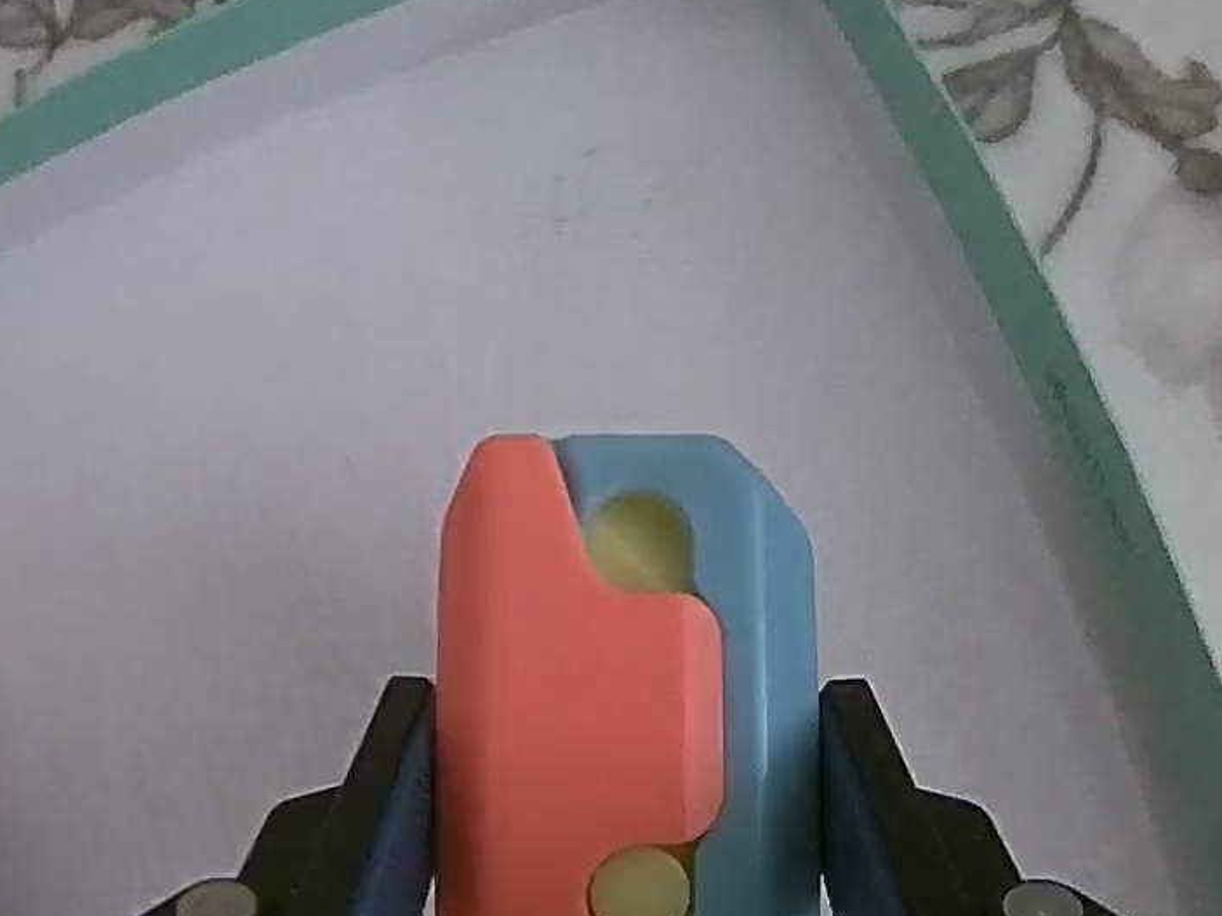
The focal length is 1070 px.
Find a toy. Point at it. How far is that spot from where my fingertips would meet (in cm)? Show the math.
Where the fingertips would meet: pixel (625, 721), depth ≈ 12.9 cm
Toy: pixel (630, 593), depth ≈ 11.0 cm
Forward = object depth - fingertip depth = 11.0 - 12.9 = -1.9 cm
Right of the fingertips ≈ 0.0 cm
Down from the fingertips ≈ -1.9 cm
Total distance = √(forward² + right² + down²) = √((-1.9)² + 0.0² + (-1.9)²) = 2.7 cm
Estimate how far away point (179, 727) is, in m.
0.155
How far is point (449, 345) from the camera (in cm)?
16.9
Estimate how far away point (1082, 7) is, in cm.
18.0
